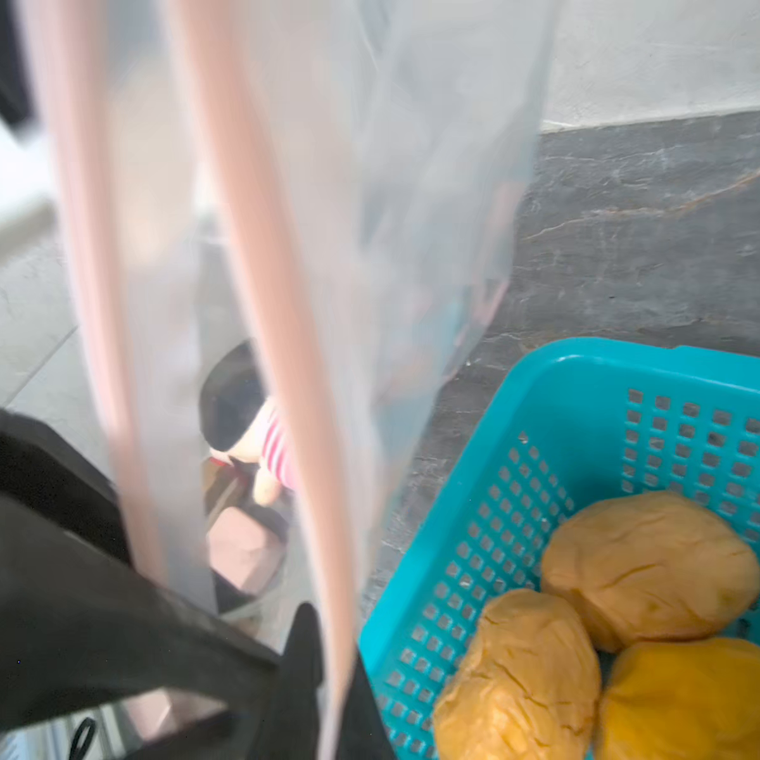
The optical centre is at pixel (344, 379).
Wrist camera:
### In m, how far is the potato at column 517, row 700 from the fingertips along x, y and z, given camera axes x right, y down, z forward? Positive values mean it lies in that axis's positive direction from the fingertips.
[0.077, 0.072, 0.080]

